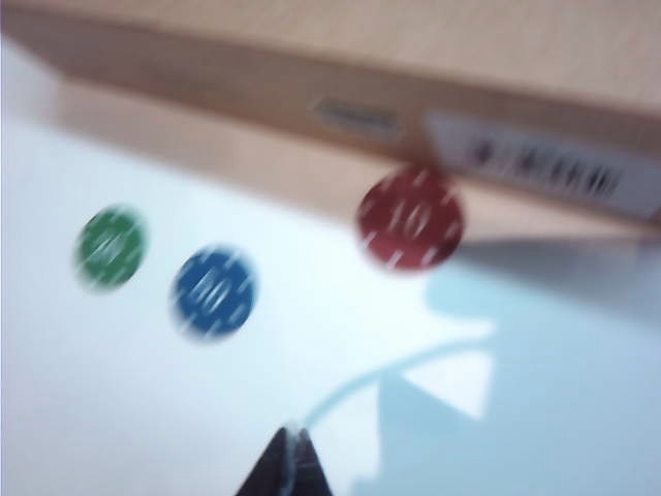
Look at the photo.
the point at (158, 336) depth estimate (cm): 19.7
lens-to-point at (82, 186) distance (cm): 23.0
the point at (102, 125) camera range (cm): 23.4
viewer distance to the point at (217, 20) (cm): 12.9
depth at the point at (294, 270) (cm): 18.1
distance the point at (294, 270) to the point at (338, 59) (cm): 8.7
